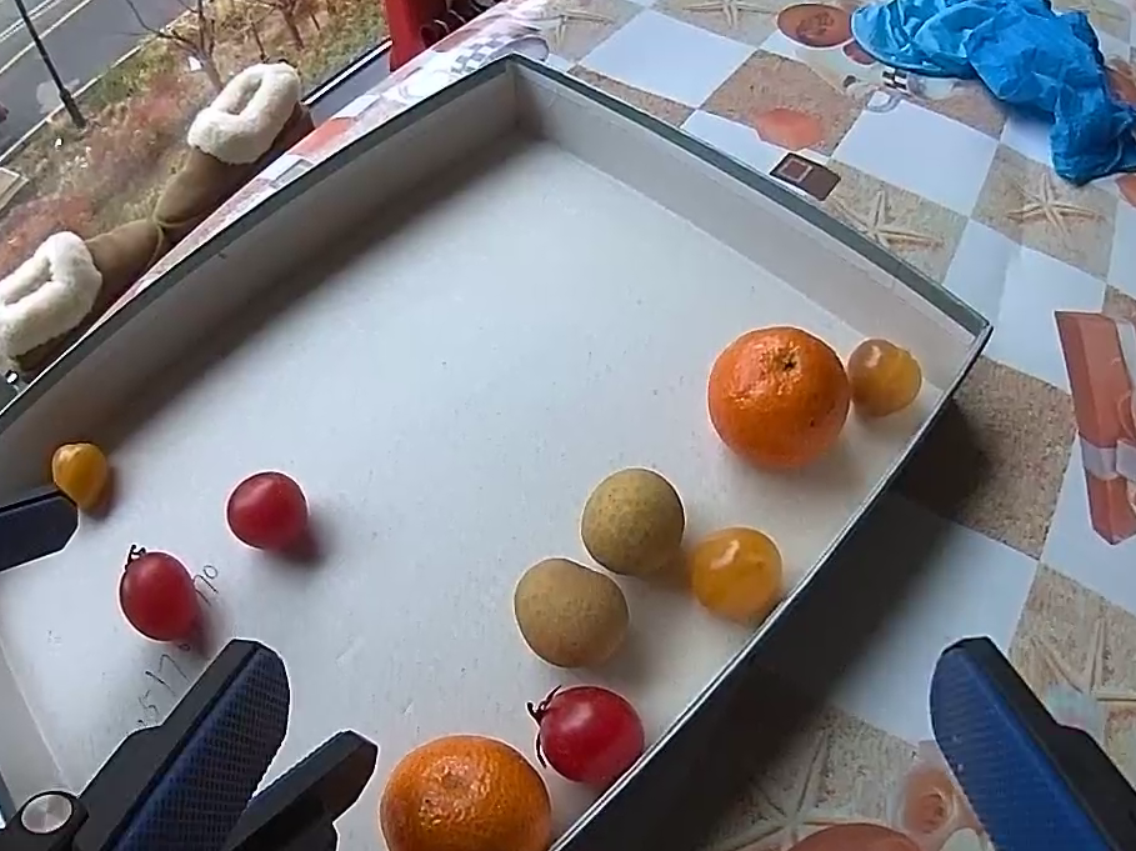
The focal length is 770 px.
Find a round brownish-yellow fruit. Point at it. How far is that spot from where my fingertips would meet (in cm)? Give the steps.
Where the fingertips would meet: pixel (613, 640), depth ≈ 12.9 cm
Round brownish-yellow fruit: pixel (629, 525), depth ≈ 18.5 cm
Ahead = object depth - fingertip depth = 18.5 - 12.9 = 5.6 cm
Right of the fingertips ≈ 0.4 cm
Down from the fingertips ≈ -1.3 cm
Distance = √(ahead² + right² + down²) = √(5.6² + 0.4² + (-1.3)²) = 5.8 cm
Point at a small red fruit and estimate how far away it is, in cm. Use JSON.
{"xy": [587, 729], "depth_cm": 16.3}
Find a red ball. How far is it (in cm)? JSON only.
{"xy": [268, 509], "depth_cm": 19.4}
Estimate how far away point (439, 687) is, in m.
0.185
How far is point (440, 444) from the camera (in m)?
0.223
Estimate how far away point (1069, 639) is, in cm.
18.6
